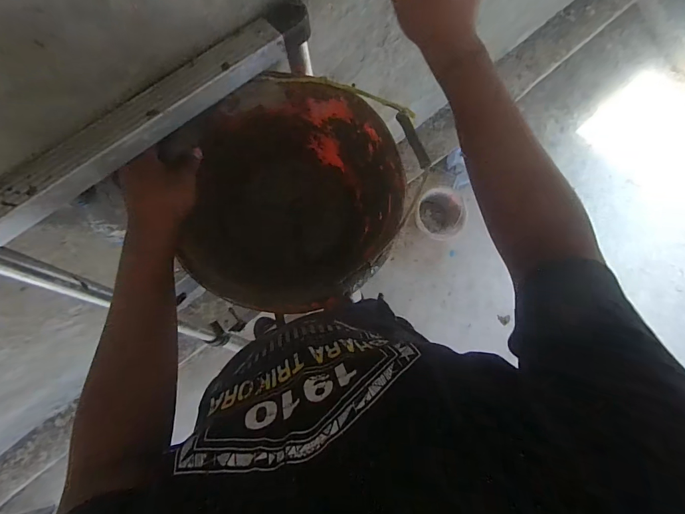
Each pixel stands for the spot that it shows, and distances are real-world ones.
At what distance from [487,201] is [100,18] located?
1.275ft

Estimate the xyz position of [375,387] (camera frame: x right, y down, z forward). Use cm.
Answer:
(2.4, 9.4, 27.9)

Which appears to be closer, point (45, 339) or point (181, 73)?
point (181, 73)

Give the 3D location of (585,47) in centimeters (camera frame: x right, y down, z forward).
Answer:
(140.8, -121.1, 225.4)

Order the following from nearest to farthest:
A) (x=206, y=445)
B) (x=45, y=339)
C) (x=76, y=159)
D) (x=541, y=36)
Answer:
(x=206, y=445) < (x=76, y=159) < (x=45, y=339) < (x=541, y=36)

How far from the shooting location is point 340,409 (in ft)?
0.888

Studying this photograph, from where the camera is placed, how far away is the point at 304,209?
0.655 meters

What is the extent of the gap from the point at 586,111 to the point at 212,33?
8.165 feet

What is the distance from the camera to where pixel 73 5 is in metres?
0.262

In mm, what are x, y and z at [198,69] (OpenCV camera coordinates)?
(-148, -192, 398)

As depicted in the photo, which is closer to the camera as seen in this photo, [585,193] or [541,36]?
[541,36]

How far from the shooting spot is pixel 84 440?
0.373 meters

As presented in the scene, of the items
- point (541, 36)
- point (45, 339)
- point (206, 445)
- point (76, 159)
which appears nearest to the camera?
point (206, 445)

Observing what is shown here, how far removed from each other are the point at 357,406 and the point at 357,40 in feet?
1.939

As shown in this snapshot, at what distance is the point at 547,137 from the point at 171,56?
243.1cm

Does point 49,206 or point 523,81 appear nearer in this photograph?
point 49,206

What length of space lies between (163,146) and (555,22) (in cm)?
238.9

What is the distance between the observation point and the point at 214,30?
1.271 ft

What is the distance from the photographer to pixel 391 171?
0.475 m

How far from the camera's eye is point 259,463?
0.825 ft

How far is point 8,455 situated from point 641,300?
328.0cm

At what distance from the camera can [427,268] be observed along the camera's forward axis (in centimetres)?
215.5

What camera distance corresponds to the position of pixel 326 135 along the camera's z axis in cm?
55.6
